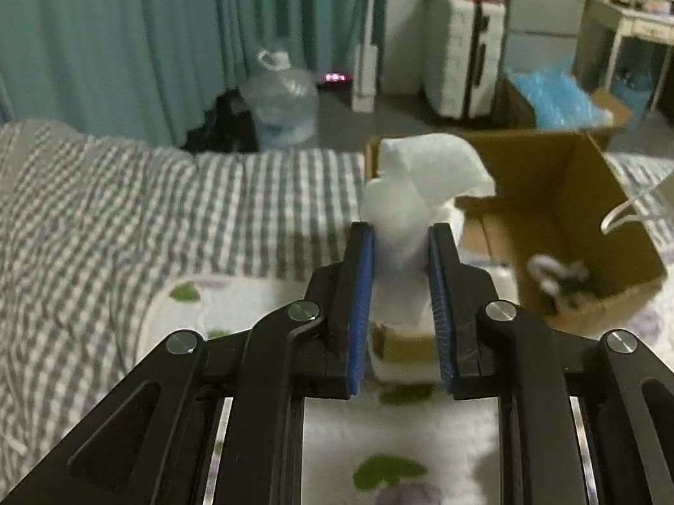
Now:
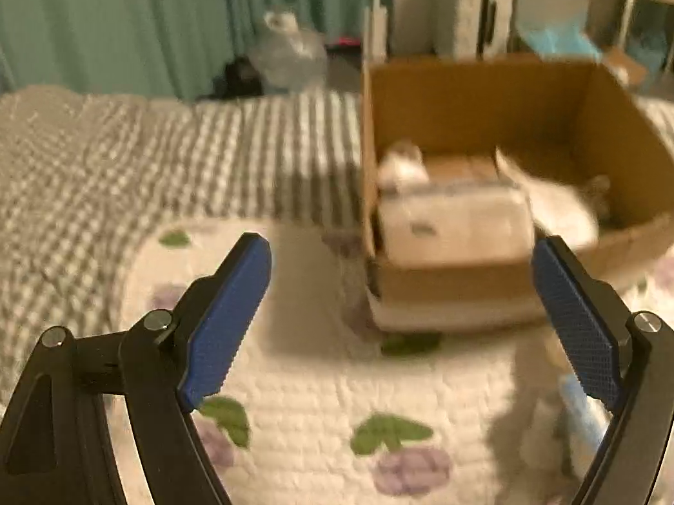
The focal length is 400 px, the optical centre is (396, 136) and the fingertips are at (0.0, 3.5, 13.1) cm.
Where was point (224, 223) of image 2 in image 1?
[231, 280]
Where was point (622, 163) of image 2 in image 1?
[601, 237]
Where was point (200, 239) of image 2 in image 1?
[209, 294]
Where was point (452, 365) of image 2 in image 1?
[443, 412]
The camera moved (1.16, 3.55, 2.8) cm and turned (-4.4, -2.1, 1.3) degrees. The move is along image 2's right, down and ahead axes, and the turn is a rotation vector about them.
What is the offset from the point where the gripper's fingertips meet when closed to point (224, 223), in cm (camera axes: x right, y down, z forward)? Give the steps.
Match in image 1: (231, 280)
Lens distortion: too large to triangulate
Depth ≈ 32.0 cm
Right of the camera ≈ -15.0 cm
Down from the camera ≈ 7.7 cm
Offset = (right, down, depth) - fingertips = (-15.0, 7.7, 32.0) - (0.0, 3.5, 13.1) = (-15.0, 4.2, 18.9) cm
Between the fingers? no
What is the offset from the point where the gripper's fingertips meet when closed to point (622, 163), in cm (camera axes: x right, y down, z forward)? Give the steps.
Match in image 1: (601, 237)
Lens distortion: too large to triangulate
Depth ≈ 29.9 cm
Right of the camera ≈ 19.1 cm
Down from the camera ≈ 2.4 cm
Offset = (right, down, depth) - fingertips = (19.1, 2.4, 29.9) - (0.0, 3.5, 13.1) = (19.1, -1.1, 16.8) cm
Between the fingers? no
